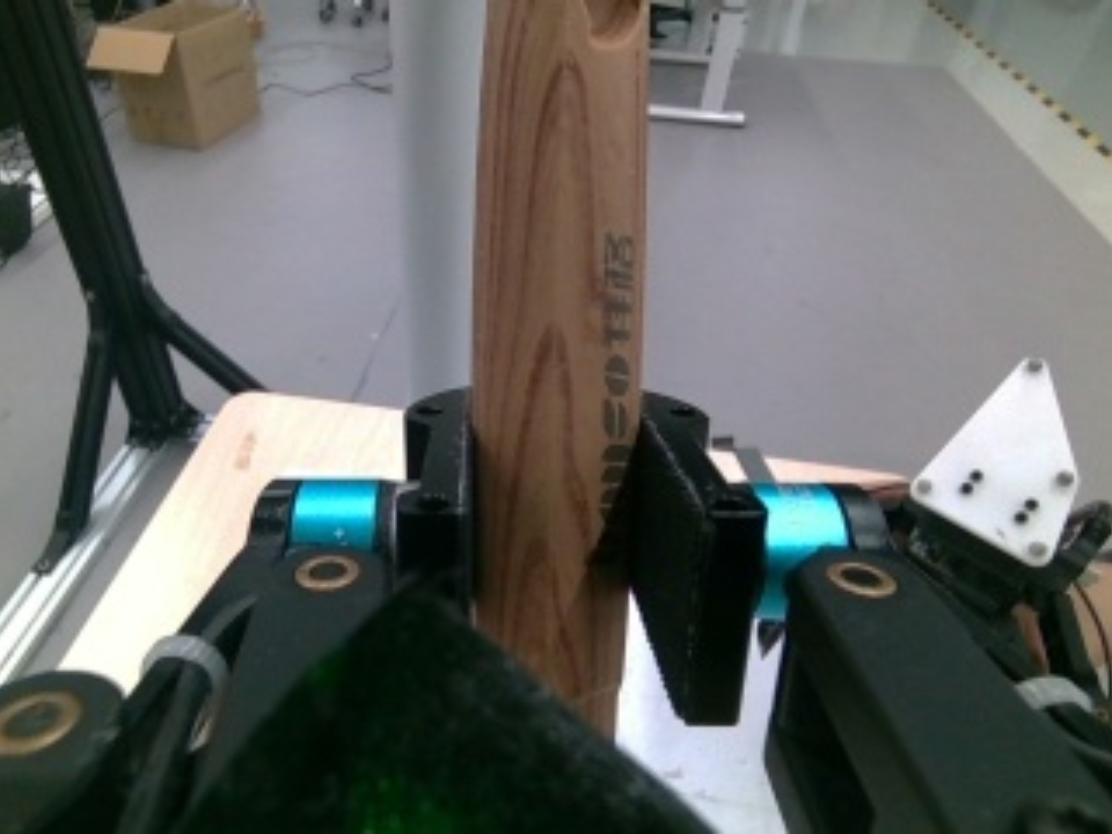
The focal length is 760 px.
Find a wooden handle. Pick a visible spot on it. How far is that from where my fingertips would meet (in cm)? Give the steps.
Where the fingertips would meet: pixel (540, 467), depth ≈ 11.4 cm
Wooden handle: pixel (564, 78), depth ≈ 8.7 cm
Ahead = object depth - fingertip depth = 8.7 - 11.4 = -2.7 cm
Right of the fingertips ≈ 0.1 cm
Down from the fingertips ≈ -4.7 cm
Total distance = √(ahead² + right² + down²) = √((-2.7)² + 0.1² + (-4.7)²) = 5.4 cm
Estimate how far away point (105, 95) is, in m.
2.78
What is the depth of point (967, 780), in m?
0.05
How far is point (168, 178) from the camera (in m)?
2.30
